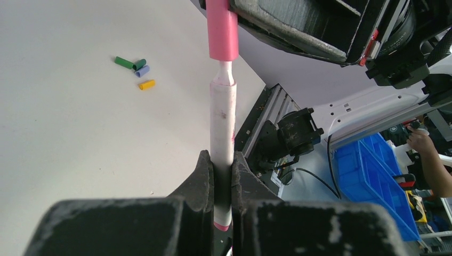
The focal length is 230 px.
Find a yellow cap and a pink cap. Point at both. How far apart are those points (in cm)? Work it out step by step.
Yellow cap: pixel (148, 84), depth ≈ 42.4 cm
Pink cap: pixel (222, 18), depth ≈ 8.4 cm
Gap in the image plane ≈ 15.1 cm
Depth gap = 42.4 - 8.4 = 34.0 cm
Distance = √(gap in the image plane² + depth gap²) = √(15.1² + 34.0²) = 37.2 cm
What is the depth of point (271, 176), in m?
0.54
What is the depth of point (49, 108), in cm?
30.6
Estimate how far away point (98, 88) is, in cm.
36.4
